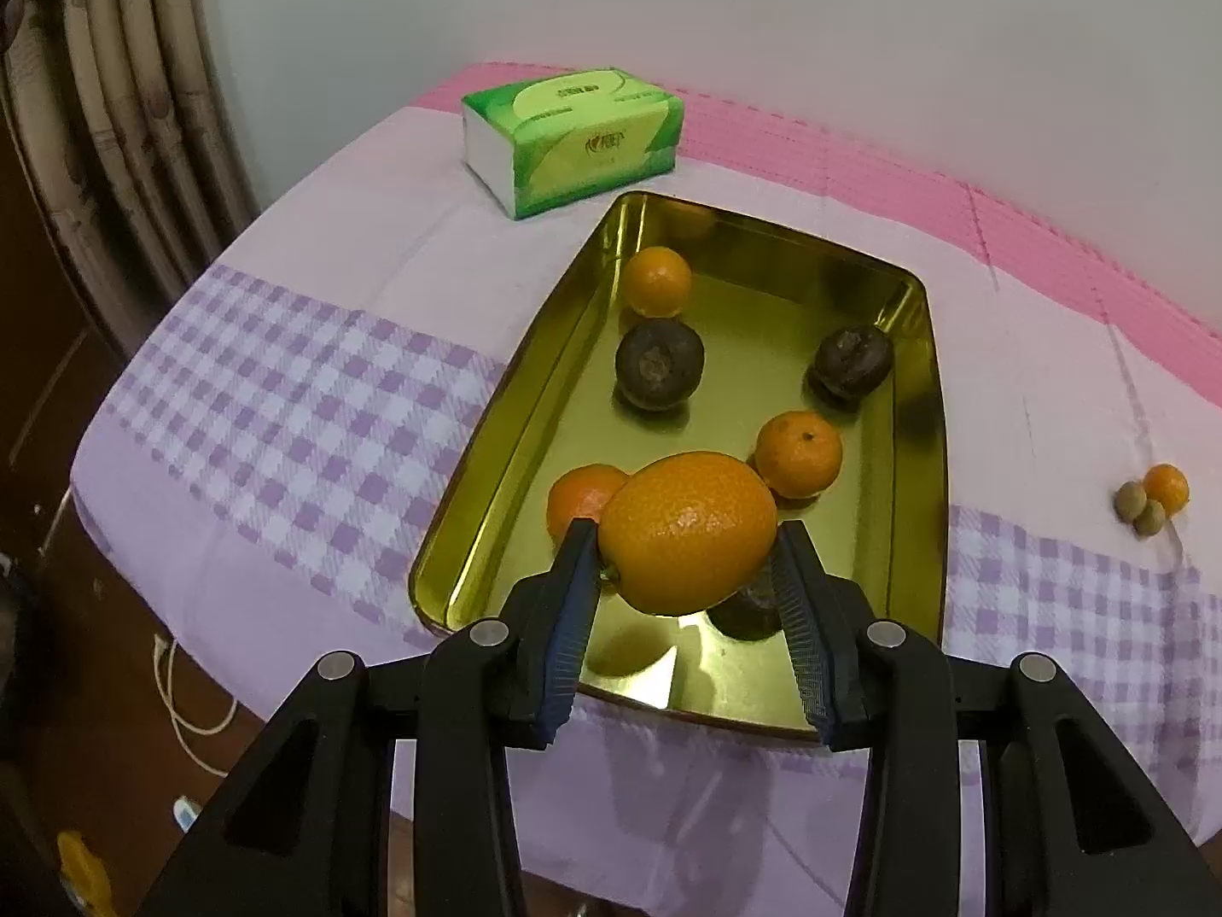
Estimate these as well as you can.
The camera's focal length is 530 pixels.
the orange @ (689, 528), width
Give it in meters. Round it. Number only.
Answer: 0.04
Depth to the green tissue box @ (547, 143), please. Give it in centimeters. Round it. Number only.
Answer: 29
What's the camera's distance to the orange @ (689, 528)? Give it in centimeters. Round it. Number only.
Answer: 10
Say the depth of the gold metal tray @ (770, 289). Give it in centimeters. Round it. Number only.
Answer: 30
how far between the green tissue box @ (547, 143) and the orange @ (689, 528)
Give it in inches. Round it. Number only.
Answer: 11
